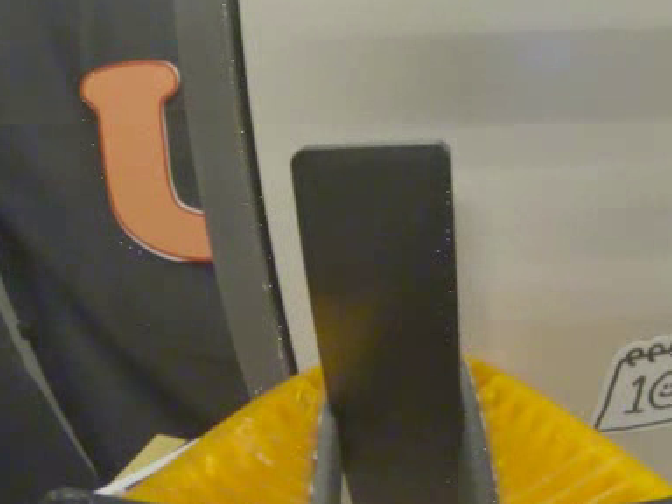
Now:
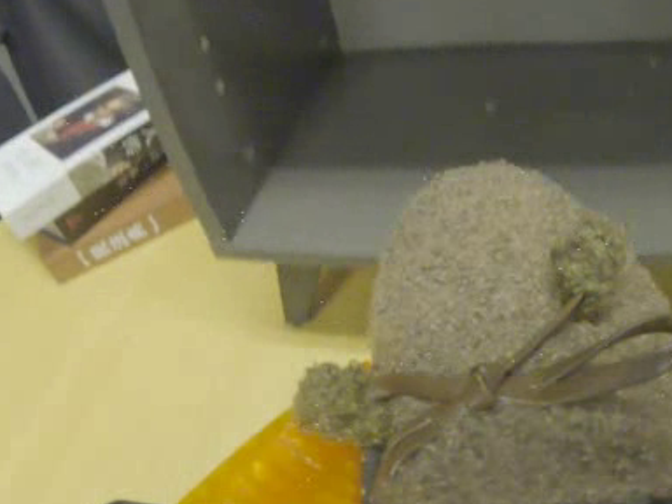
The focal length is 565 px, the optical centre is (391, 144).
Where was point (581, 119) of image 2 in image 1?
out of view
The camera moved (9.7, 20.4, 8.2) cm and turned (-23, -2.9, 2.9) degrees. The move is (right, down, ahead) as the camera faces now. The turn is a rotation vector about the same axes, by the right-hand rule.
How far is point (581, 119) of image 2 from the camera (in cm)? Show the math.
Match in image 1: out of view, so can't triangulate
Estimated depth ≈ 41.2 cm
